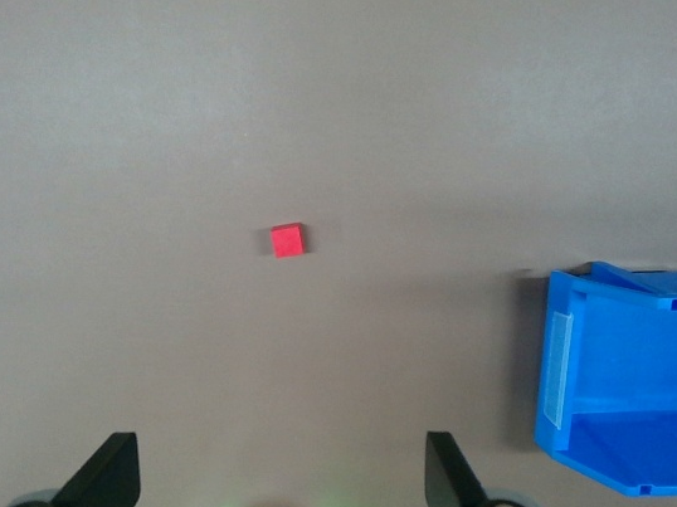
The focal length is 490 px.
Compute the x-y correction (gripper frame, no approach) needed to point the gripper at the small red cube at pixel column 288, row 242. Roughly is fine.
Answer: left: 1 inch, then up: 3 inches
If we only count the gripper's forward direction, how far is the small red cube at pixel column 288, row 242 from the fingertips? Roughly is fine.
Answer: 17 inches
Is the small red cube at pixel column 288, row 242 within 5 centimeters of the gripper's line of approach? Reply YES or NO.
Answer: NO
